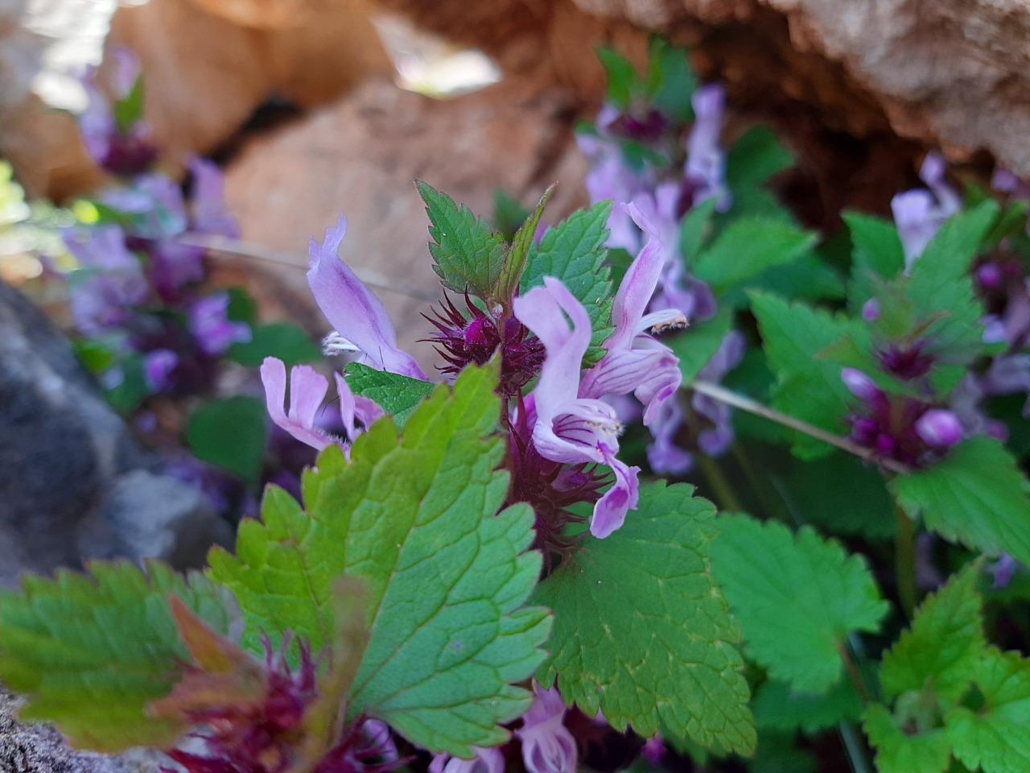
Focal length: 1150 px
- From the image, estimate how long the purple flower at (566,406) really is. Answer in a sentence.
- The actual length of the purple flower at (566,406) is close to 2.4 centimetres.
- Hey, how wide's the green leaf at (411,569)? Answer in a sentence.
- Edge to edge, the green leaf at (411,569) spans 3.1 centimetres.
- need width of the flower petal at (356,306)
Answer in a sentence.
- The physical width of the flower petal at (356,306) comes out to 0.5 centimetres.
